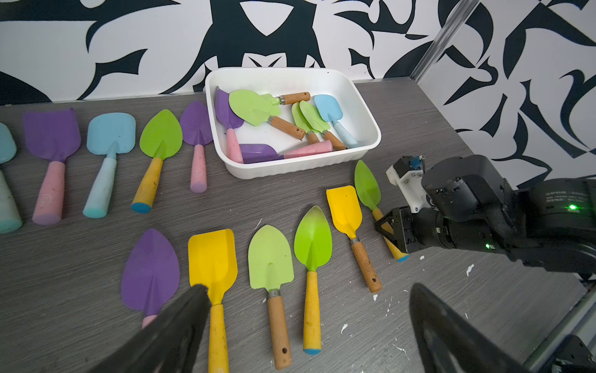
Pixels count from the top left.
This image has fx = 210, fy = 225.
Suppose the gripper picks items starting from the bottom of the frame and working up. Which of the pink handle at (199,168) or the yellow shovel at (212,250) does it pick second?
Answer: the pink handle
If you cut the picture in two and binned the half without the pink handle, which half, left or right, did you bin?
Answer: right
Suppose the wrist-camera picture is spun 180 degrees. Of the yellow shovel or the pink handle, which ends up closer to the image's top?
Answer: the yellow shovel
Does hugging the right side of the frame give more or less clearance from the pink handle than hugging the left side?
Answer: more
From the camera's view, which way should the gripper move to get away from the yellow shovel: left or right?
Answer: right
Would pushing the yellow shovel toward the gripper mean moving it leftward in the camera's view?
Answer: no
